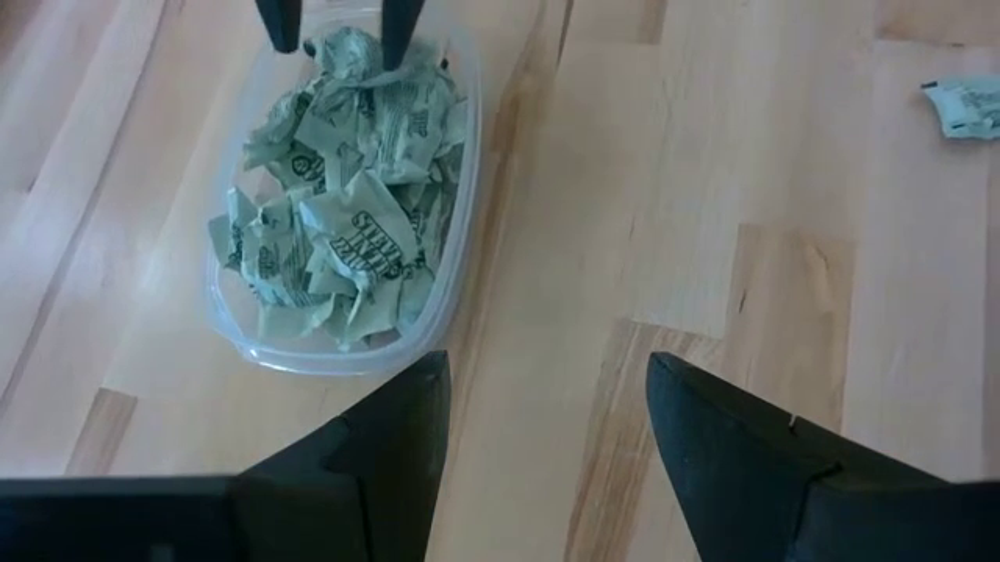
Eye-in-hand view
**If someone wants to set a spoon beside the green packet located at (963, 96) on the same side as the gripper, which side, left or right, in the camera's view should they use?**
left

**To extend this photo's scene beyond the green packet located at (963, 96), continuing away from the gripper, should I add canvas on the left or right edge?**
right

